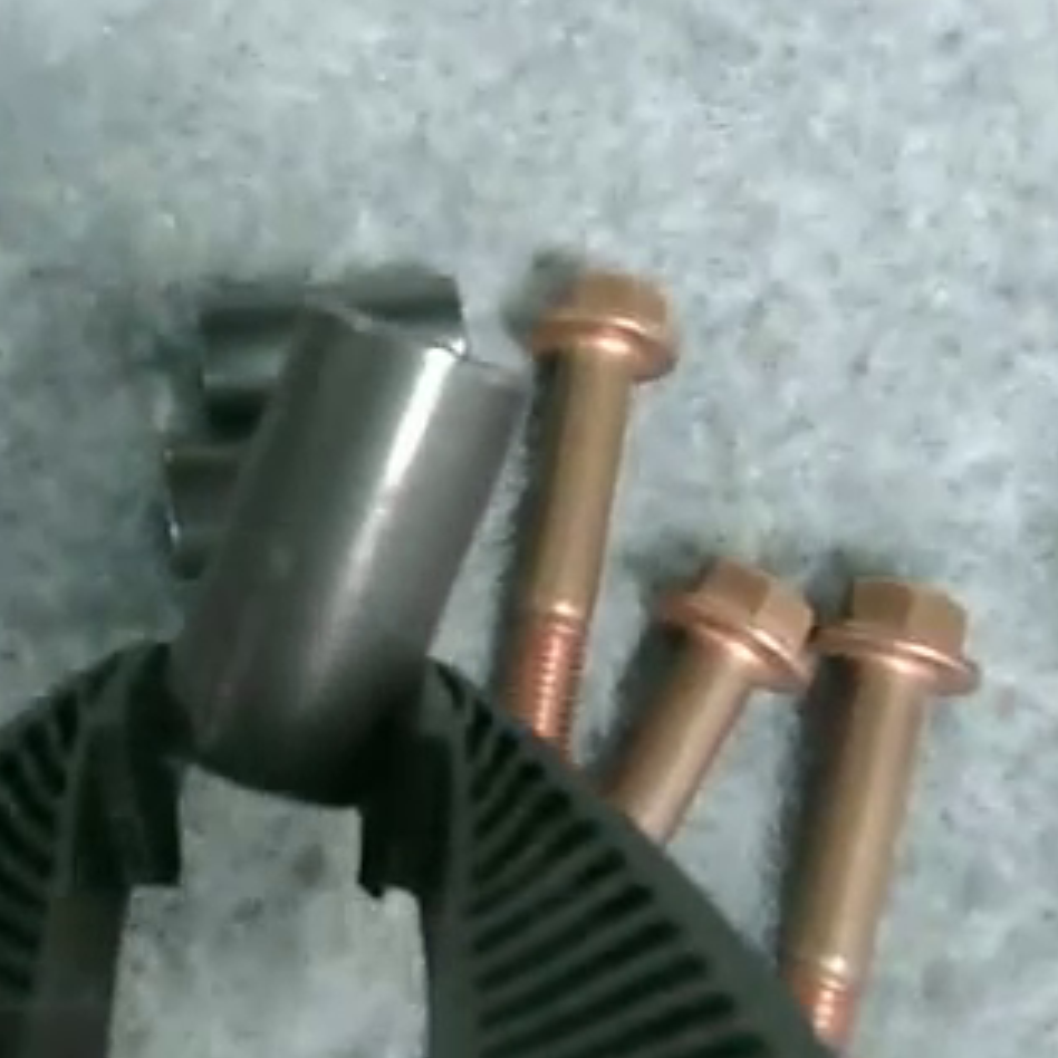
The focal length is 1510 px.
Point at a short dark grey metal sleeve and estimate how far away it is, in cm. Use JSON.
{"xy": [380, 446], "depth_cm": 12.1}
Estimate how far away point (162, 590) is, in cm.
19.1
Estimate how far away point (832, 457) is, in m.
0.201
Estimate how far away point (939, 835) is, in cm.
18.1
